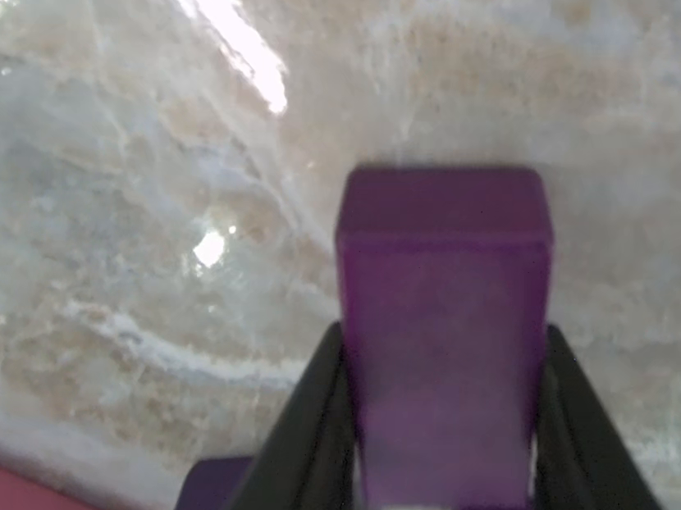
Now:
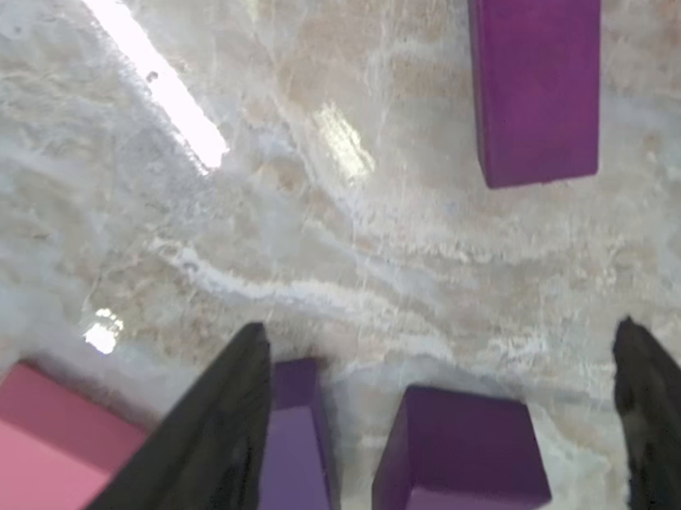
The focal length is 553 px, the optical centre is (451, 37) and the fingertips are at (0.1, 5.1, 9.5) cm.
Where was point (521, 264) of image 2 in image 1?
[643, 349]
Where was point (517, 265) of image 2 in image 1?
[636, 350]
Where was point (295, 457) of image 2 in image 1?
out of view
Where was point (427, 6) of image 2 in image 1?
out of view
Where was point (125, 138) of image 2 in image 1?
out of view
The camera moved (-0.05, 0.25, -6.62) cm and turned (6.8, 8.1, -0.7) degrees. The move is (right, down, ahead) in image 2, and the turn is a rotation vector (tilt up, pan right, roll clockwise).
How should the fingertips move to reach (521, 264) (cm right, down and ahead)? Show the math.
Match in image 1: (643, 349)
Lens distortion: small
Without the rotation = (643, 349) rotated by (-6.8, -8.1, 0.7) degrees = (566, 429)
Parallax in y = 429 - 264 = 165 px
Pixels from centre = 429 - 37 = 392 px
Depth = (focal length × move down - pixels from centre × move ahead) / parallax = (553 × 0.25 - 392 × (-6.62)) / 165 = (138.25 - (-2595.04)) / 165 = 2733.29 / 165 = 16.6 cm
Right of the camera ≈ 2.1 cm
Down from the camera ≈ 6.4 cm
From the fingertips = (right, down, depth) - fingertips = (2.1, 6.4, 16.6) - (0.1, 5.1, 9.5) = (2.0, 1.3, 7.1) cm
If I closed now, would that point be between the fingertips? no
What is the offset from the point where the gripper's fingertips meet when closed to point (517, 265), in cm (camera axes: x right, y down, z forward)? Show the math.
Match in image 1: (636, 350)
Lens distortion: small
Without the rotation = (636, 350) rotated by (-6.8, -8.1, 0.7) degrees = (559, 431)
Parallax in y = 431 - 265 = 166 px
Pixels from centre = 431 - 37 = 394 px
Depth = (focal length × move down - pixels from centre × move ahead) / parallax = (553 × 0.25 - 394 × (-6.62)) / 166 = (138.25 - (-2608.28)) / 166 = 2746.53 / 166 = 16.5 cm
Right of the camera ≈ 2.0 cm
Down from the camera ≈ 6.4 cm
From the fingertips = (right, down, depth) - fingertips = (2.0, 6.4, 16.5) - (0.1, 5.1, 9.5) = (1.9, 1.3, 7.0) cm
If I closed now, would that point be between the fingertips? no
